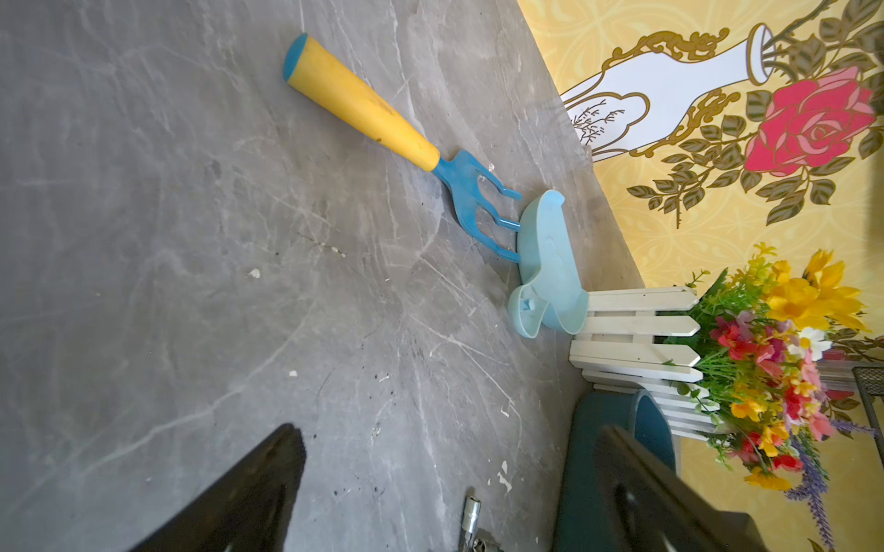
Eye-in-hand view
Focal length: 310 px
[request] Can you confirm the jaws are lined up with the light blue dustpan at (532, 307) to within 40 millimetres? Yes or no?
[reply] no
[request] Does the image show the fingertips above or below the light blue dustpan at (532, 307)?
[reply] below
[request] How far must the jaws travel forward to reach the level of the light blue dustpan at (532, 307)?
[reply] 15 centimetres
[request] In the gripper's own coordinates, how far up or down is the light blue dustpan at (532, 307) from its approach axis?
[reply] down by 5 centimetres
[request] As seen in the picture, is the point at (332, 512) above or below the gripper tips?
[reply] below
